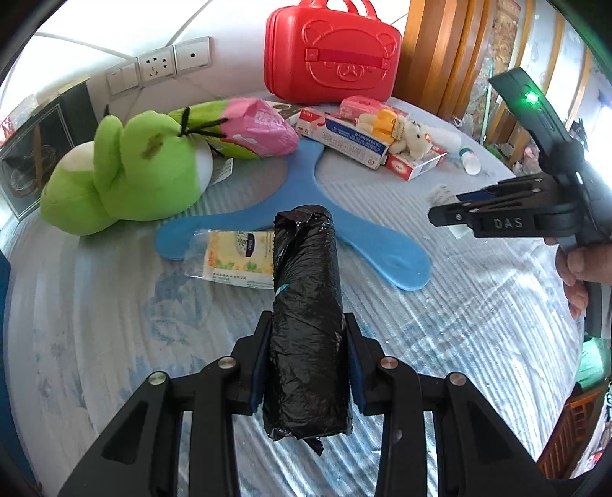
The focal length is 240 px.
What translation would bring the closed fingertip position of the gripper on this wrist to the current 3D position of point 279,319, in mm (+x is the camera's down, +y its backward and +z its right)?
(-7, 27, -12)

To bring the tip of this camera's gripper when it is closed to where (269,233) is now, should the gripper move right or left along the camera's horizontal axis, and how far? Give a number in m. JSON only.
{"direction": "left", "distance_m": 0.029}

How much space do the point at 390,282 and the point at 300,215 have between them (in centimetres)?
10.7

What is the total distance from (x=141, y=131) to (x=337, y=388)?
218 millimetres

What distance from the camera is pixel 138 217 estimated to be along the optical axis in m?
0.188

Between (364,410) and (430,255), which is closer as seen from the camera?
(364,410)

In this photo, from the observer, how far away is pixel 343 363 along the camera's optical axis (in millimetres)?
94

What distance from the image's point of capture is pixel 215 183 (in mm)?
246

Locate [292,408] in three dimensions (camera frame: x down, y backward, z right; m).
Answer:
(0.059, -0.079, -0.005)

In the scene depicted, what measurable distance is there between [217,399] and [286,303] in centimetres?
5.6

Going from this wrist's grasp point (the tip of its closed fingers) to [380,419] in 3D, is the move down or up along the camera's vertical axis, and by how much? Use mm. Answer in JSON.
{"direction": "down", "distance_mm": 84}

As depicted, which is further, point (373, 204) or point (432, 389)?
point (373, 204)

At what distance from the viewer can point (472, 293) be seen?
20.1 cm

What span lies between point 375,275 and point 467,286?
0.360 feet

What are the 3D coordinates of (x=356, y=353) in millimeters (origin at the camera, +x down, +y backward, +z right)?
(38, -87, 20)

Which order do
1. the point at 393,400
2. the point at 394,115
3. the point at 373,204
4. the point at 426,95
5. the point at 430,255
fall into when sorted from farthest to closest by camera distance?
1. the point at 426,95
2. the point at 394,115
3. the point at 373,204
4. the point at 430,255
5. the point at 393,400

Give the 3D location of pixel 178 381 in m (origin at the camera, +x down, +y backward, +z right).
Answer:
(0.046, -0.070, -0.048)

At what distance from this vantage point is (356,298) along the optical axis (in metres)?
0.191

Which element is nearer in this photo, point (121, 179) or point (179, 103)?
point (121, 179)

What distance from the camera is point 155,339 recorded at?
0.154 m

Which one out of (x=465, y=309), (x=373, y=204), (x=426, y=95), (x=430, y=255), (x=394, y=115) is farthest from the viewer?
(x=426, y=95)

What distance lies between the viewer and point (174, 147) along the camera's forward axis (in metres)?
0.151

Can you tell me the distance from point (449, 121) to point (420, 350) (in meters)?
1.089

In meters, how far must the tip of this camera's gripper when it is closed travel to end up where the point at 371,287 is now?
0.089

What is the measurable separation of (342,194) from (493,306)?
0.219m

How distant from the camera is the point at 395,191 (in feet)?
0.912

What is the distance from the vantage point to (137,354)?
0.471ft
